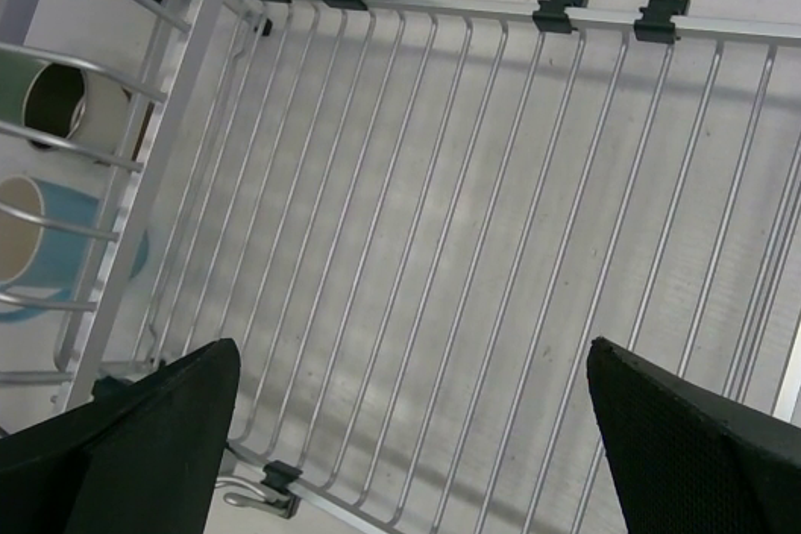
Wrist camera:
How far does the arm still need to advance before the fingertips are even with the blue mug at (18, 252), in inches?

Approximately 8 inches.

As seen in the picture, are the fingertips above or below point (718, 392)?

The fingertips appear above point (718, 392) in the picture.

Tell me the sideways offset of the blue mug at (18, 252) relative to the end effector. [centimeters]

30 centimeters left, more or less.

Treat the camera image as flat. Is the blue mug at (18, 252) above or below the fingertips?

In the camera image, the blue mug at (18, 252) is above the fingertips.

